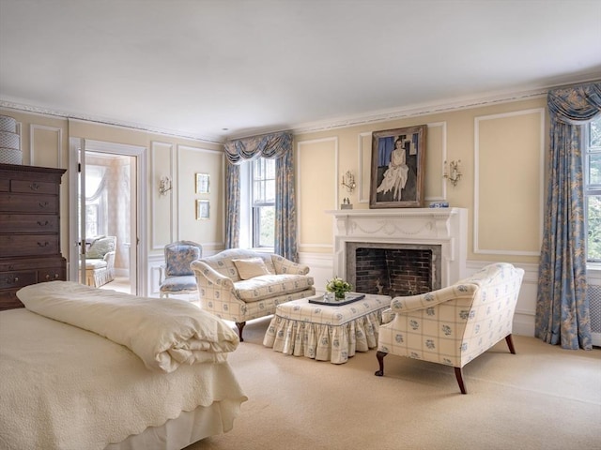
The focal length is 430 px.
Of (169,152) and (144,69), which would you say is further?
(169,152)

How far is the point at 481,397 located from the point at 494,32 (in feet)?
9.45

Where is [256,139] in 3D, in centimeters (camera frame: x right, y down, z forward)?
(-72, -142, 713)

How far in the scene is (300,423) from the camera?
2.86 m

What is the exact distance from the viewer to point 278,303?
5.23m

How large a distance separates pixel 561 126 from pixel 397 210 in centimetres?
200

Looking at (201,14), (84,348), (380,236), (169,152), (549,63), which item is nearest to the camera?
(84,348)

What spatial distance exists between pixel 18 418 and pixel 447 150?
202 inches

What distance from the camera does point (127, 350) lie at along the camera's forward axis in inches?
85.5

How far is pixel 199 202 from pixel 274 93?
9.61ft

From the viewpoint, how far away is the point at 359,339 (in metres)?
4.37

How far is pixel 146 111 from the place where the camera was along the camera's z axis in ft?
19.2

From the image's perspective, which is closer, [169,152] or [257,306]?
[257,306]

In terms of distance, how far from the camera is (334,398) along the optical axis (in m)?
3.25

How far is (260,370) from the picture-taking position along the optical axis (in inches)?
153

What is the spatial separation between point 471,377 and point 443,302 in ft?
2.96

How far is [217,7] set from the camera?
3033 mm

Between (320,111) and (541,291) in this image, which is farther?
(320,111)

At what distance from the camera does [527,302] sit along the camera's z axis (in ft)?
16.2

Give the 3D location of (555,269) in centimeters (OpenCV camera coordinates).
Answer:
(272, 48, 460)

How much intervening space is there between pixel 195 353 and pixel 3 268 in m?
3.59

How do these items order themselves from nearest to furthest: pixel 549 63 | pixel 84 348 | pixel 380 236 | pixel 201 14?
pixel 84 348 < pixel 201 14 < pixel 549 63 < pixel 380 236

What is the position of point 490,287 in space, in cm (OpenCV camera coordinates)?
(151, 50, 344)
